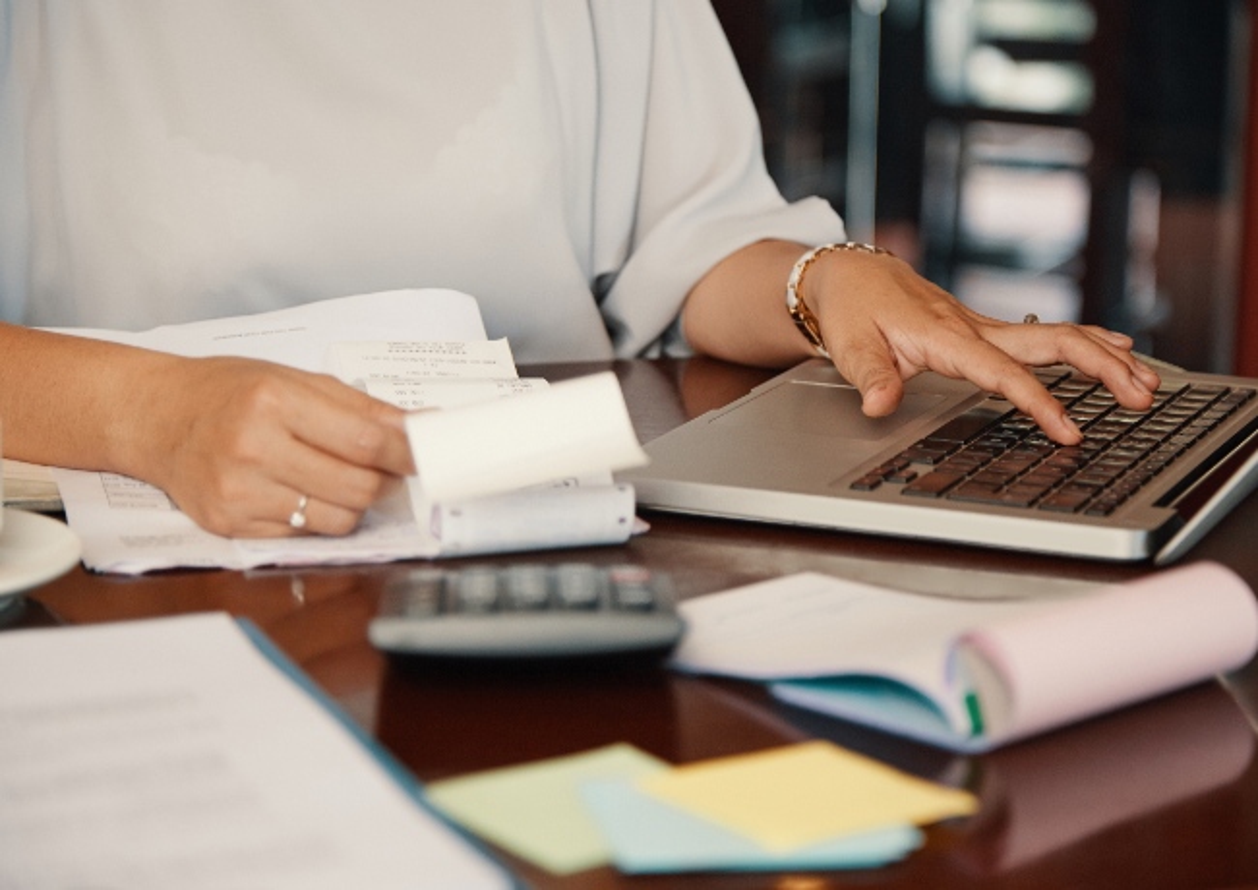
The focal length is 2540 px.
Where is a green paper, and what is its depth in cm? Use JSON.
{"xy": [540, 805], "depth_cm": 74.5}
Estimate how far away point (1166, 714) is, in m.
0.817
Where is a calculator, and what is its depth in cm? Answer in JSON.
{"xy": [527, 614], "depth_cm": 82.3}
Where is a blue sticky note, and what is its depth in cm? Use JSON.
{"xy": [717, 846], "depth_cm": 70.9}
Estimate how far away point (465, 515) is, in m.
0.979
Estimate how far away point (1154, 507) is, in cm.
98.4
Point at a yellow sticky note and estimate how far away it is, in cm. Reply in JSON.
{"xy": [804, 796], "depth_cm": 73.5}
